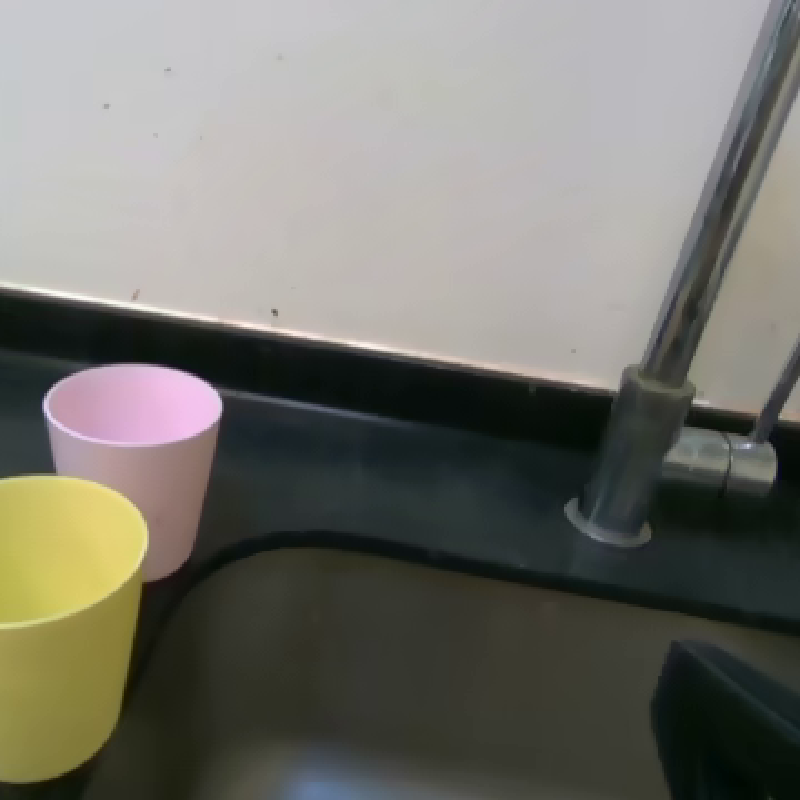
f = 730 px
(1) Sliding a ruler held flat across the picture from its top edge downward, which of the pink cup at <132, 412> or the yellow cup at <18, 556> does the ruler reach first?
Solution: The pink cup
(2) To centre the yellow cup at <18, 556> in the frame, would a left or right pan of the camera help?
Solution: Left
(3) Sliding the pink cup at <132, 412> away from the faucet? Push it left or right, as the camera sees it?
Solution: Left
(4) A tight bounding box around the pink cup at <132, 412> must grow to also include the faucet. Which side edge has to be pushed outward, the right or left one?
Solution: Right
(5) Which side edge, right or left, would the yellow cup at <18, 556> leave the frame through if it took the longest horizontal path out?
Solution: Right
